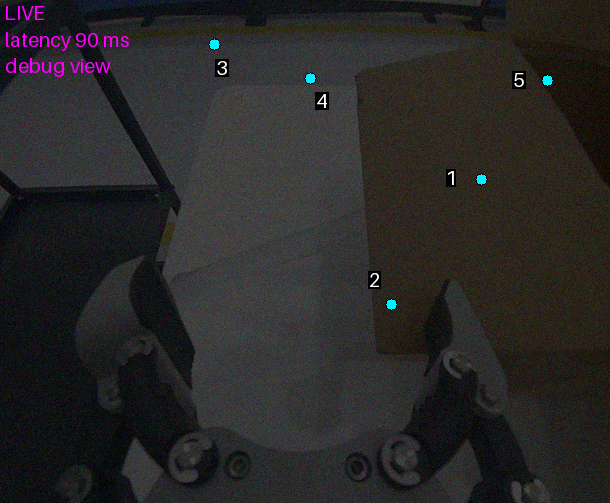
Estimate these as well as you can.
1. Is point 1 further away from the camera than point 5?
no
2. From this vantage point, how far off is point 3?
about 1.747 meters
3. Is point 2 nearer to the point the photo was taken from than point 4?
yes
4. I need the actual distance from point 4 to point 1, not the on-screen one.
about 1.694 meters
